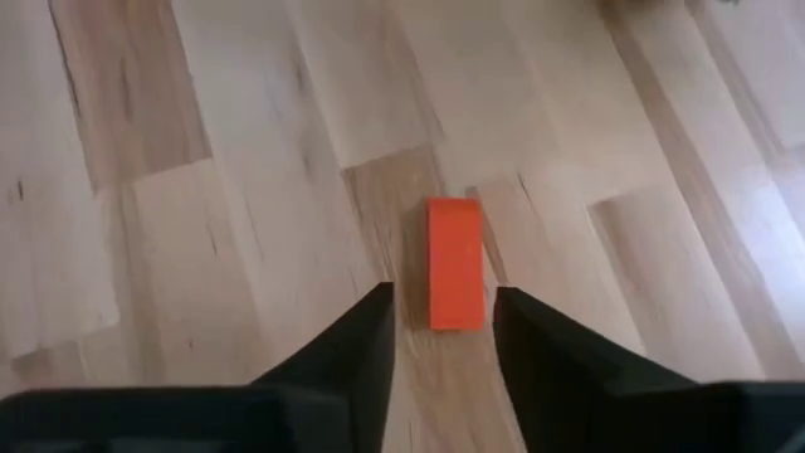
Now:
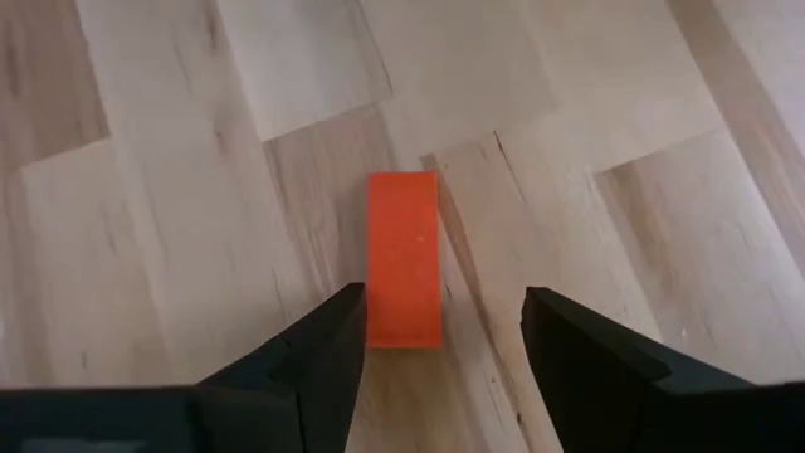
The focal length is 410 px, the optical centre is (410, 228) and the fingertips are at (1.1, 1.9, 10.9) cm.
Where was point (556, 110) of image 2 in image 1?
[560, 158]
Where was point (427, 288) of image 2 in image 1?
[473, 286]
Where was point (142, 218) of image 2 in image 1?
[241, 225]
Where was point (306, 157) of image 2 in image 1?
[377, 183]
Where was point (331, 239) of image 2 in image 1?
[397, 247]
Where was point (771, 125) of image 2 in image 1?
[702, 180]
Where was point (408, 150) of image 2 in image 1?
[454, 181]
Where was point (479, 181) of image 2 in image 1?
[508, 208]
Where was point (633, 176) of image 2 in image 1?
[614, 209]
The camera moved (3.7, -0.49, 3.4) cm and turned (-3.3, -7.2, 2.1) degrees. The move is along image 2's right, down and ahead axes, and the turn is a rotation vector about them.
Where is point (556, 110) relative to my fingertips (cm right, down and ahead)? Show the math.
Same point in image 1: (560, 158)
Lens distortion: small
With the camera's turn undone = (560, 158) rotated by (3.3, 7.2, -2.1) degrees = (621, 122)
Disparity in x = 621 - 556 = 65 px
Pixels from centre = 621 - 410 = 211 px
Depth = (focal length × move right - pixels from centre × move ahead) / disparity = (410 × 3.7 - 211 × 3.4) / 65 = (1517 - 717.4) / 65 = 799.6 / 65 = 12.3 cm
Right of the camera = (x - centre x) × depth / focal length = (556 - 410) × 12.3 / 410 = 4.4 cm
Down from the camera = (y - centre y) × depth / focal length = (110 - 228) × 12.3 / 410 = -3.5 cm
From the fingertips = (right, down, depth) - fingertips = (4.4, -3.5, 12.3) - (1.1, 1.9, 10.9) = (3.3, -5.4, 1.4) cm
Is that point where the fingertips would close? no
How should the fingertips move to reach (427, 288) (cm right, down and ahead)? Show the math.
Same point in image 1: (473, 286)
Lens distortion: small
With the camera's turn undone = (473, 286) rotated by (3.3, 7.2, -2.1) degrees = (528, 260)
Disparity in x = 528 - 427 = 101 px
Pixels from centre = 528 - 410 = 118 px
Depth = (focal length × move right - pixels from centre × move ahead) / disparity = (410 × 3.7 - 118 × 3.4) / 101 = (1517 - 401.2) / 101 = 1115.8 / 101 = 11.0 cm
Right of the camera = (x - centre x) × depth / focal length = (427 - 410) × 11.0 / 410 = 0.5 cm
Down from the camera = (y - centre y) × depth / focal length = (288 - 228) × 11.0 / 410 = 1.6 cm
From the fingertips = (right, down, depth) - fingertips = (0.5, 1.6, 11.0) - (1.1, 1.9, 10.9) = (-0.6, -0.3, 0.1) cm
Is that point where the fingertips would close? yes
